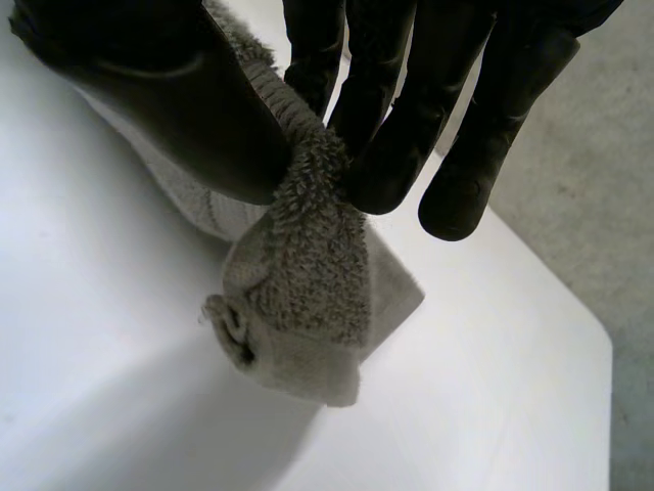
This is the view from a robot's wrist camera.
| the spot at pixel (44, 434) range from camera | 195 mm |
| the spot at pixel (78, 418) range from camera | 205 mm |
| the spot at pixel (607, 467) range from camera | 432 mm |
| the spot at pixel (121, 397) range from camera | 219 mm |
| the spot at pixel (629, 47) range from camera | 564 mm |
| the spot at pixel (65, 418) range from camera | 203 mm |
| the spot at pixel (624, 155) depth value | 602 mm |
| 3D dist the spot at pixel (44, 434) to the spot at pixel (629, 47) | 773 mm |
